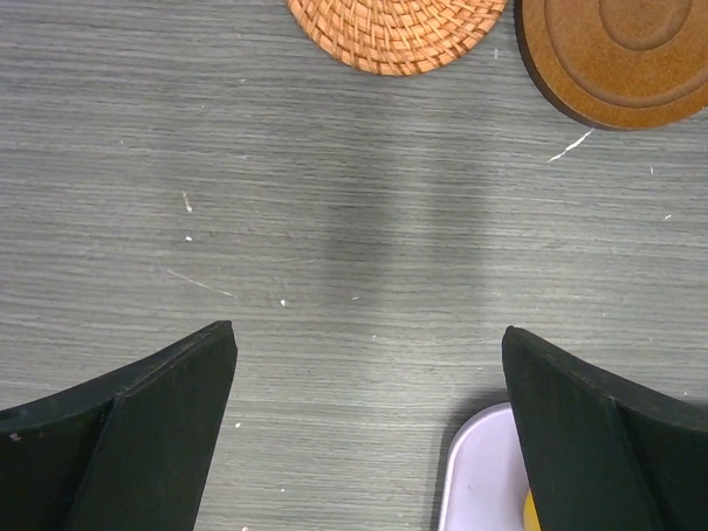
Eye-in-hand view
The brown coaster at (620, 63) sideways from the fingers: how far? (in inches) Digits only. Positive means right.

+4.4

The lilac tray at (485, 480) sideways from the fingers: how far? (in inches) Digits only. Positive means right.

+2.5

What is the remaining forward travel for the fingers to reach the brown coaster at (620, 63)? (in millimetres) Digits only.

122

